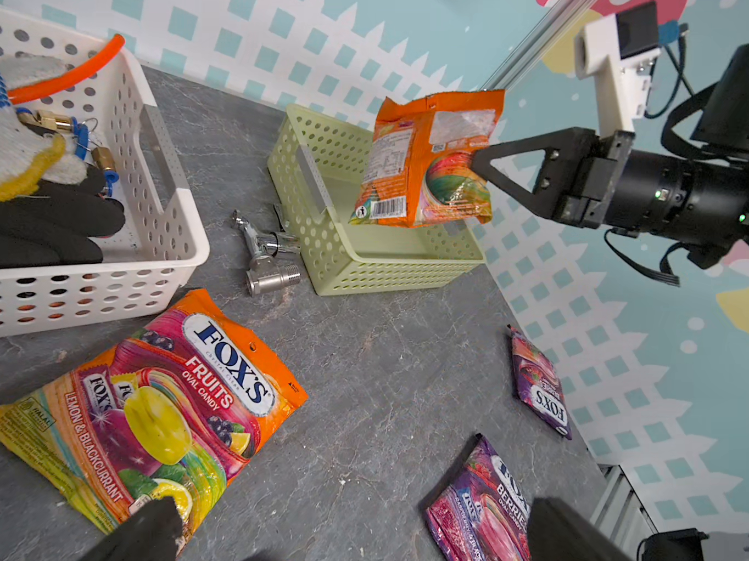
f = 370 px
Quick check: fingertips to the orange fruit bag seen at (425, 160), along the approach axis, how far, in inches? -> 12.2 inches
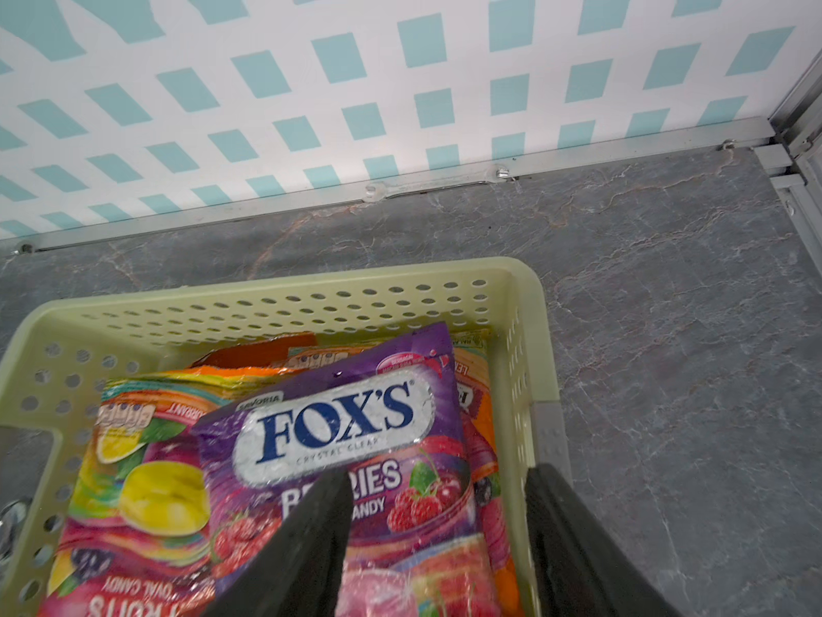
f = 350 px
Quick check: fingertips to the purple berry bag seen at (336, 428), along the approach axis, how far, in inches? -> 2.4 inches
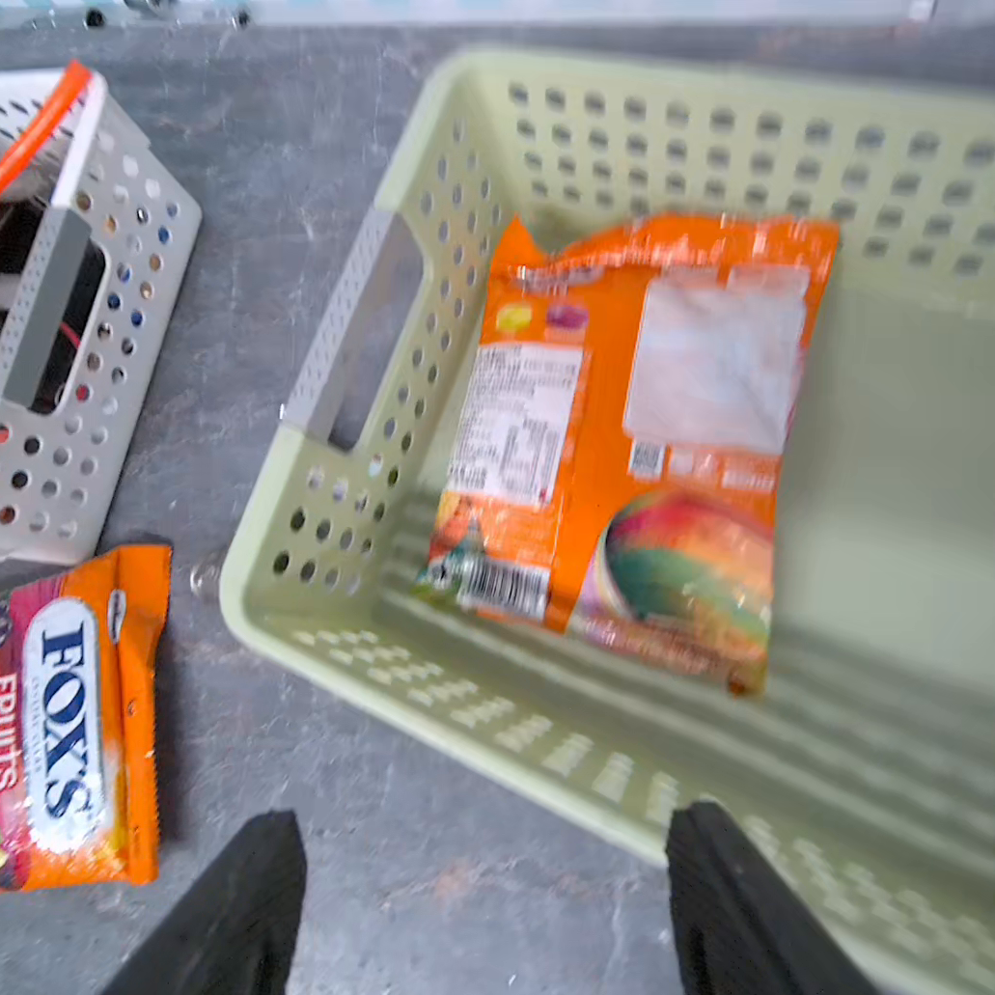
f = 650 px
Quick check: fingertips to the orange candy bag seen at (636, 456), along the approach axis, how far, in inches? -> 6.2 inches
